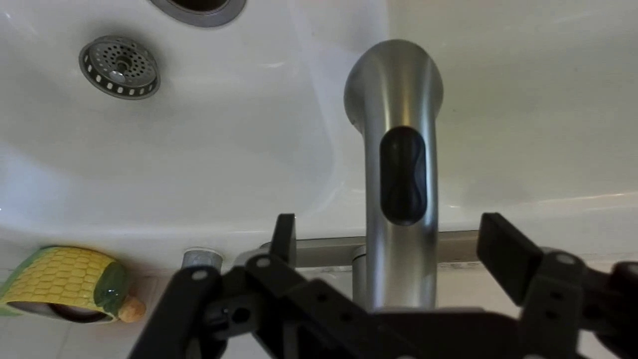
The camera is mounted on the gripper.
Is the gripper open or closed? The gripper is open, with its black fingers spread apart.
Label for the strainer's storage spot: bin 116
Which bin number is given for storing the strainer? Bin 116
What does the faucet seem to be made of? It seems to be made of brushed metal.
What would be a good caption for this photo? A robot gripper reaches over a kitchen faucet and a white sink.
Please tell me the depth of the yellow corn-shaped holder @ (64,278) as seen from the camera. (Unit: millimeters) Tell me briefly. The yellow corn-shaped holder @ (64,278) has a depth from the camera of 392 mm.
